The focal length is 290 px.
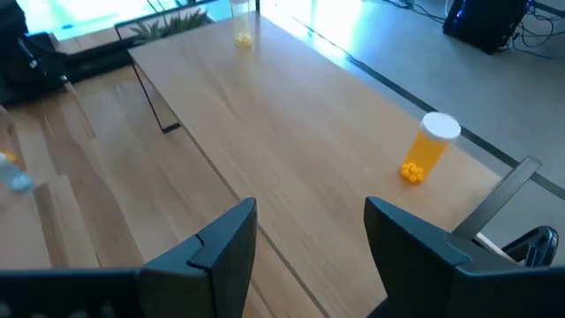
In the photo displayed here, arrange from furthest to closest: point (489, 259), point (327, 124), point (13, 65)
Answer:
point (13, 65)
point (327, 124)
point (489, 259)

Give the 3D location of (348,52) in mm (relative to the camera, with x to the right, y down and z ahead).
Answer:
(457, -819, 2188)

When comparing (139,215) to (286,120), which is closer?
(286,120)

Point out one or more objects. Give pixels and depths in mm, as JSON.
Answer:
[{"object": "orange bottle", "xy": [426, 145], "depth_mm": 212}]

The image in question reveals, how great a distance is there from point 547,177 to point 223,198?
1785mm

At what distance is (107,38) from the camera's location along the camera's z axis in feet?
2.12

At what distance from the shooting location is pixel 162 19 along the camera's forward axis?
505 mm

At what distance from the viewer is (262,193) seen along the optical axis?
23.4 centimetres

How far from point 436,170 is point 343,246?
4.52 inches

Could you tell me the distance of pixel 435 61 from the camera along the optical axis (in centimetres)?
212.7

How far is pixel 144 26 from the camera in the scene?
1.658 feet

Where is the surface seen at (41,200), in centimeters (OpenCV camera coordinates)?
(-33.8, 5.5, 38.6)

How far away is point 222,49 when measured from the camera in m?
0.37

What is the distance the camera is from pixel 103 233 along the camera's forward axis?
0.36m

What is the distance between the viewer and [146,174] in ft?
1.38

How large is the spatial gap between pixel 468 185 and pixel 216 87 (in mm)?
267

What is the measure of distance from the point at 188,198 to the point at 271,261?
0.479ft

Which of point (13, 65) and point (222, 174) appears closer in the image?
point (222, 174)
